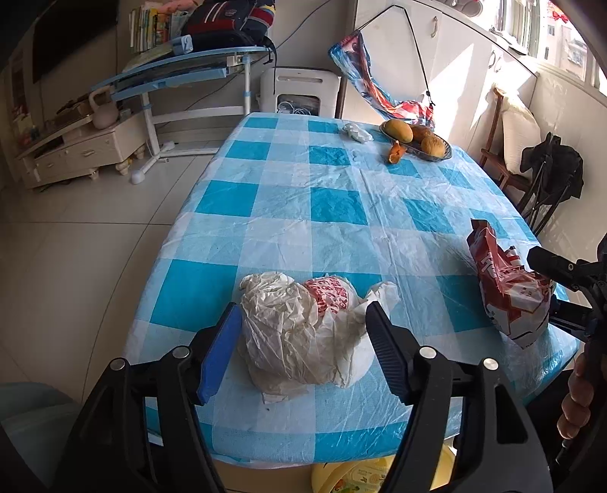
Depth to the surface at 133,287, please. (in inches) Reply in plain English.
The estimated depth of the surface at 133,287 from the camera is 23.5 in.
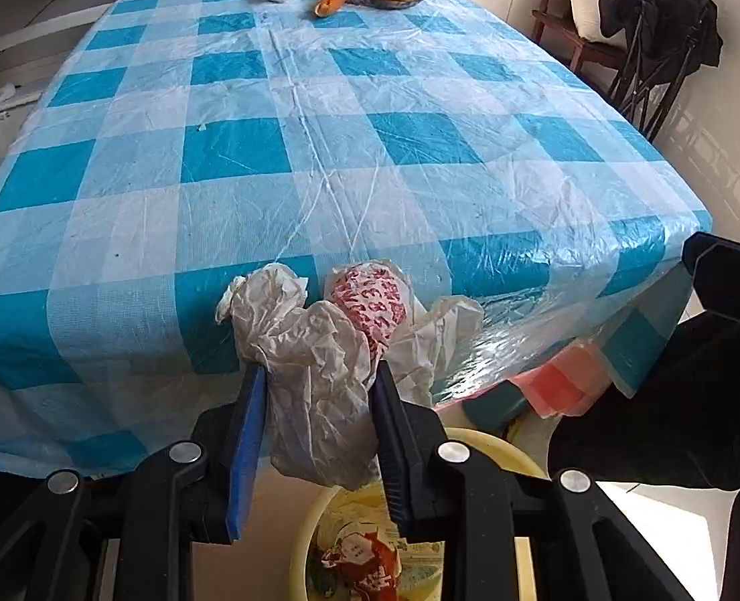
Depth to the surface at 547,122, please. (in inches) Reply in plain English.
The estimated depth of the surface at 547,122 from the camera is 10.5 in.
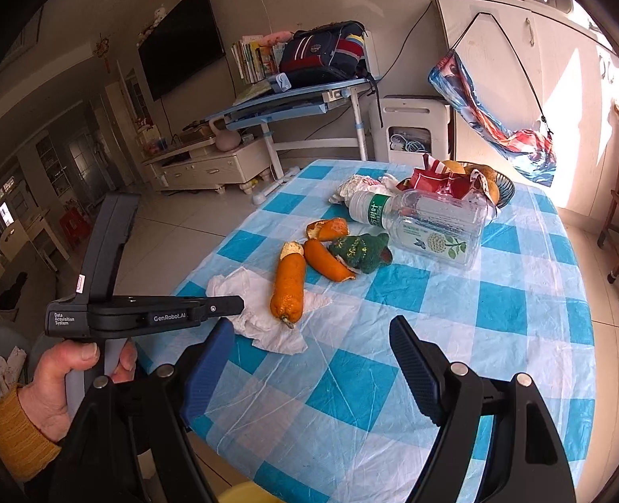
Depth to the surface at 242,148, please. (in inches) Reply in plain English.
The estimated depth of the surface at 242,148 from the camera is 53.5 in.
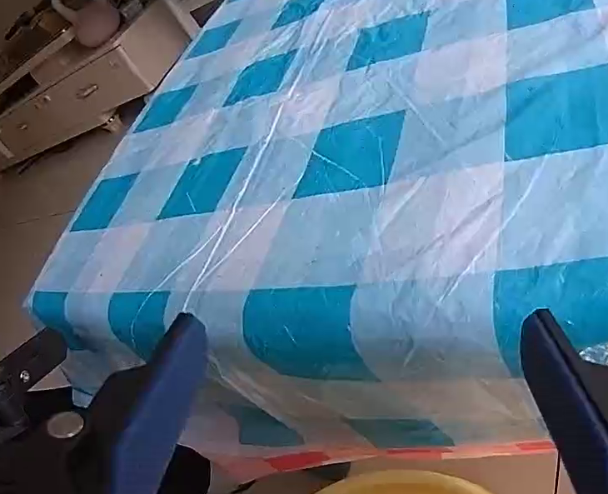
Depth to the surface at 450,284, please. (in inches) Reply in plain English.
The estimated depth of the surface at 450,284 from the camera is 7.0 in.
